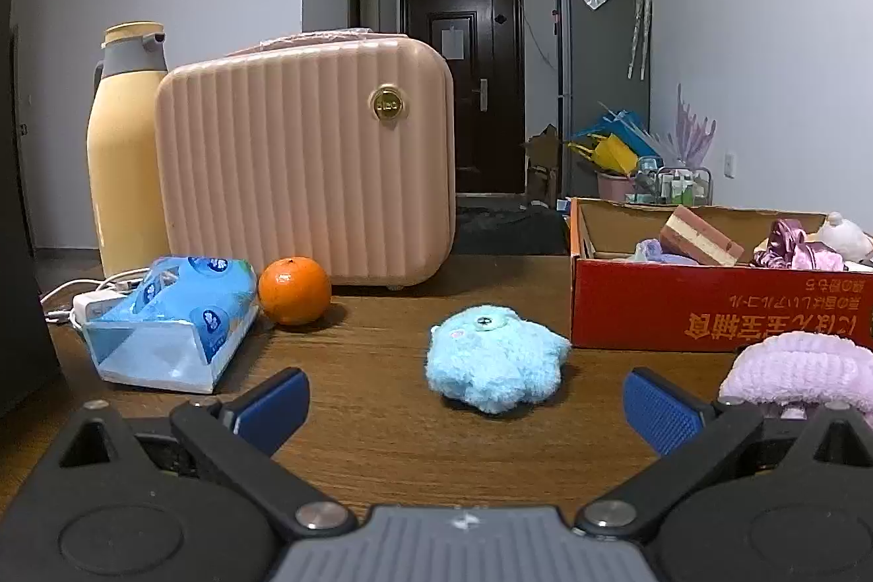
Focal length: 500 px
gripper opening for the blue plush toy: 8.7 centimetres
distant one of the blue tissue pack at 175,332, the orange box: The orange box
